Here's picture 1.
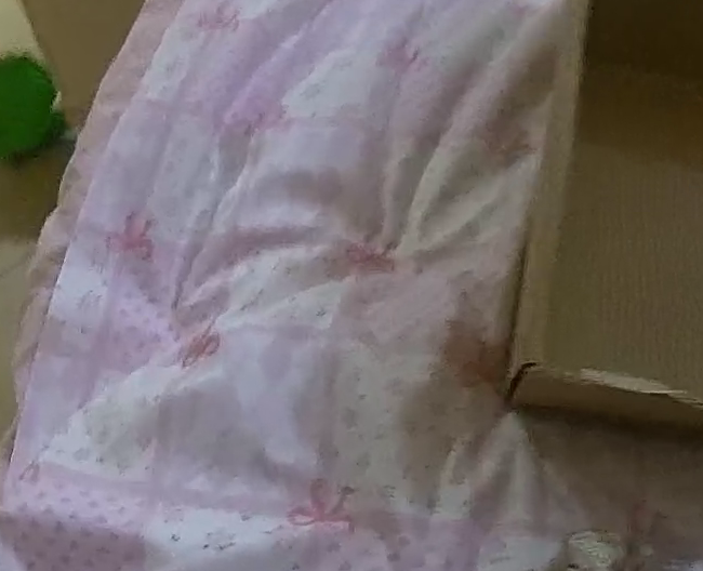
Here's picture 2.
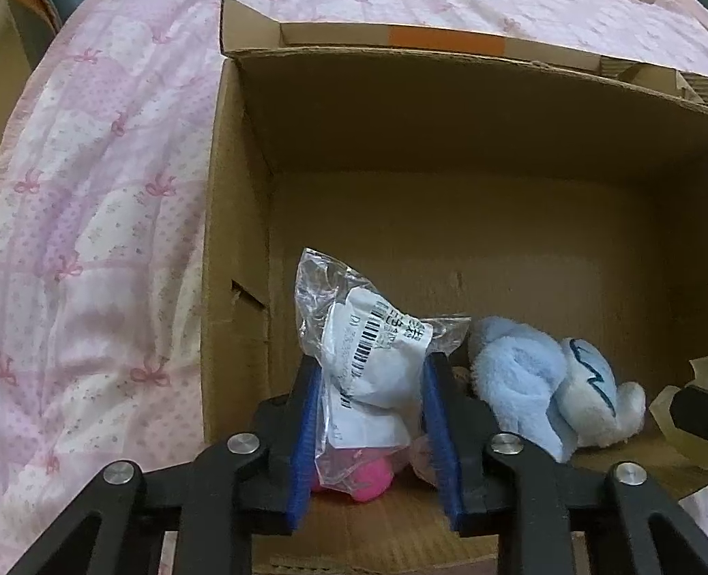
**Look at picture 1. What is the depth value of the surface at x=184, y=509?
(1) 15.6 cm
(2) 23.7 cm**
(2) 23.7 cm

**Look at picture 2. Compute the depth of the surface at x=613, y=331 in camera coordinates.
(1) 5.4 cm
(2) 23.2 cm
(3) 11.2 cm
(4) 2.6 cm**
(2) 23.2 cm

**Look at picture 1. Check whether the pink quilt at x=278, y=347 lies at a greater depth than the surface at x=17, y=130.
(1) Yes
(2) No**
(2) No

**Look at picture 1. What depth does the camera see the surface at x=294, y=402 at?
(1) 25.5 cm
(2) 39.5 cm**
(1) 25.5 cm

